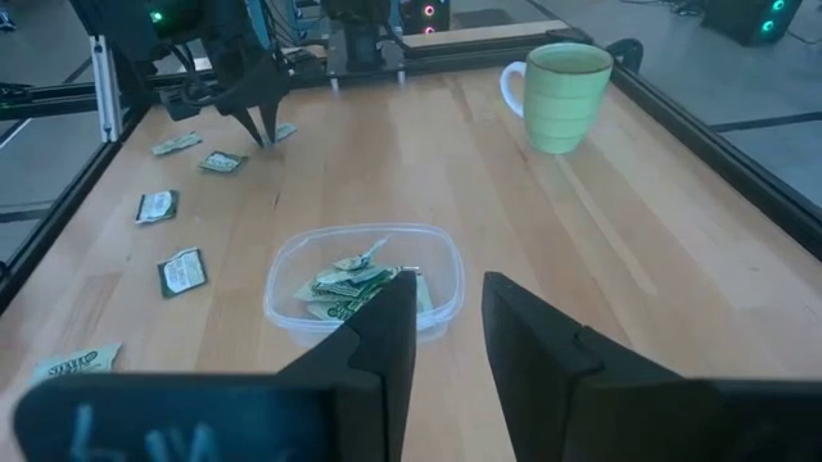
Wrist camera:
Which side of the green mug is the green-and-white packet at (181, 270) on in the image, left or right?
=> Left
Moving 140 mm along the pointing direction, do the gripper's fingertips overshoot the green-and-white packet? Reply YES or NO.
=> NO
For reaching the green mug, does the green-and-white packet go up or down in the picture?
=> Up
